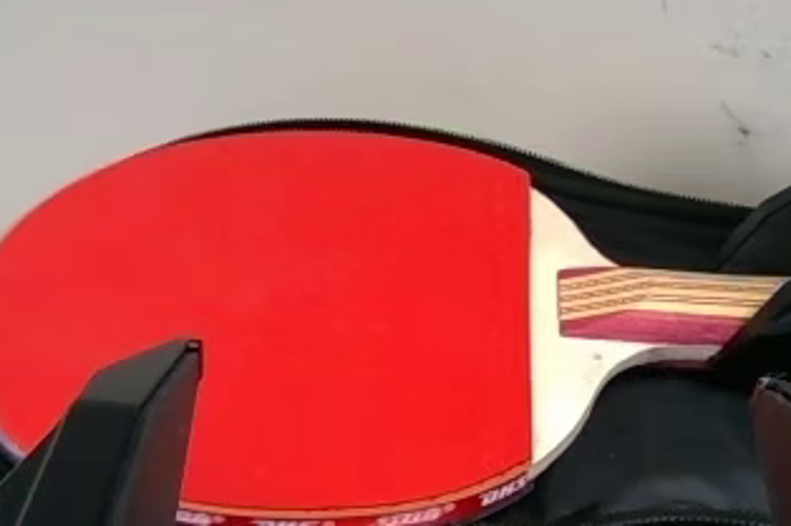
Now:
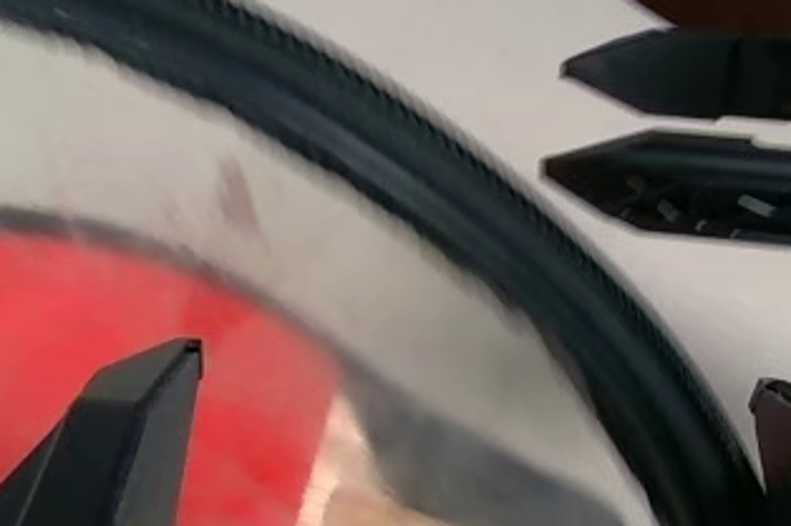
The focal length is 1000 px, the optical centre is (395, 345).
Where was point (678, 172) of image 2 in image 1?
moved
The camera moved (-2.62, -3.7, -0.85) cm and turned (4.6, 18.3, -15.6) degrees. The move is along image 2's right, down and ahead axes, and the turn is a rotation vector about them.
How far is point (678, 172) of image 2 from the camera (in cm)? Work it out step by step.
In image 1: it moved, so can't triangulate
Depth by eye ≈ 24.9 cm
